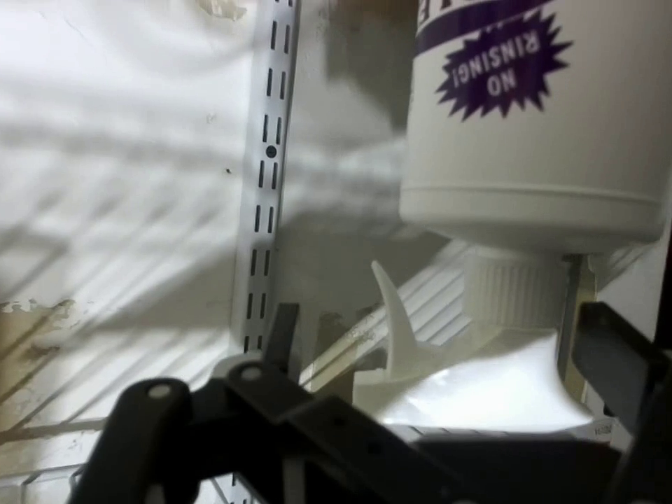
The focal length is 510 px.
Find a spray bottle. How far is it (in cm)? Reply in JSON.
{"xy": [537, 154], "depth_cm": 13.5}
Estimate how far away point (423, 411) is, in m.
0.167
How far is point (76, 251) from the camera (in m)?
0.319
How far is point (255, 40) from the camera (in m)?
0.355
